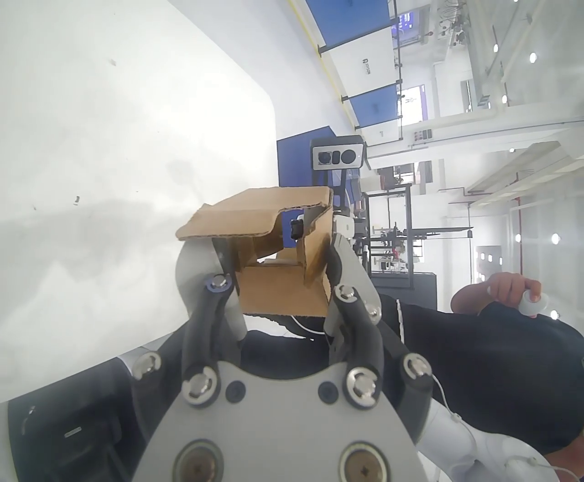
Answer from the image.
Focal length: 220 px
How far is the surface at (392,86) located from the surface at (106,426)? About 530.2cm
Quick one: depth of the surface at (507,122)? About 402.2cm
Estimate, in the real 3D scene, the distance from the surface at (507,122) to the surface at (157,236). About 646.4cm
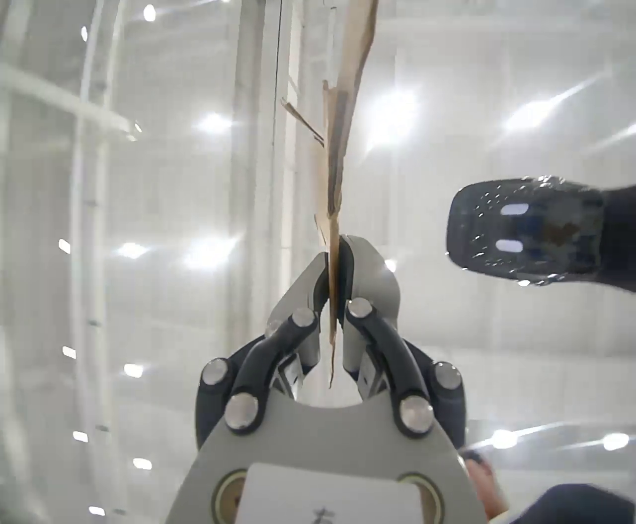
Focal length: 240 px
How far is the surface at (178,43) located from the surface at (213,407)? About 555.5cm
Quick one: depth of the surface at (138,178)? About 384.7cm
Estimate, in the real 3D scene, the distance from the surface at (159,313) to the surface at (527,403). About 559.6cm
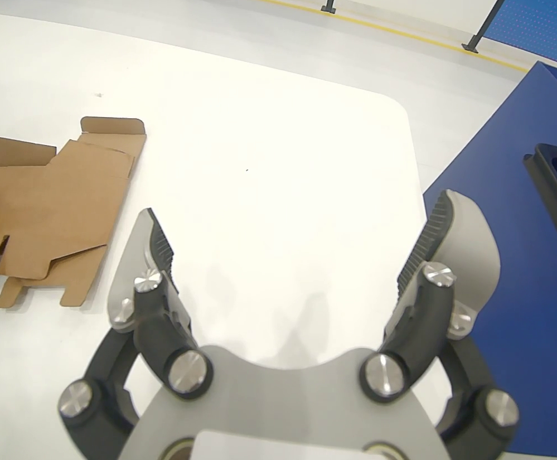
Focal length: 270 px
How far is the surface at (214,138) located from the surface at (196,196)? About 9.7cm
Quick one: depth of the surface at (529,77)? About 29.7cm
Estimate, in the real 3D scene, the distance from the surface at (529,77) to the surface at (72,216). About 55.2cm
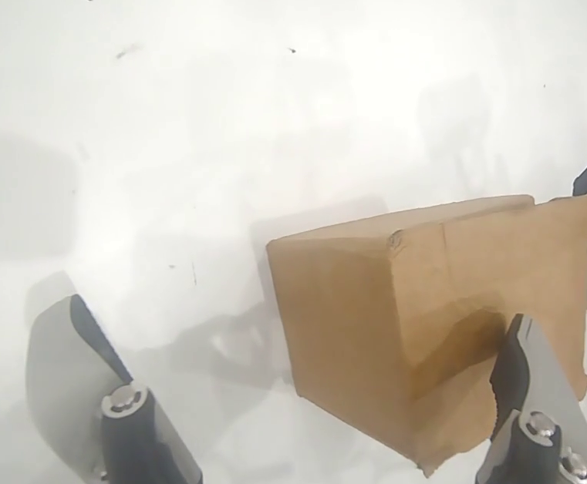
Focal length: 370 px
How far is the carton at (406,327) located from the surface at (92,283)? About 10.9cm
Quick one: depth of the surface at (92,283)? About 13.6cm
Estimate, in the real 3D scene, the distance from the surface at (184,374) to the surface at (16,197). About 8.4cm
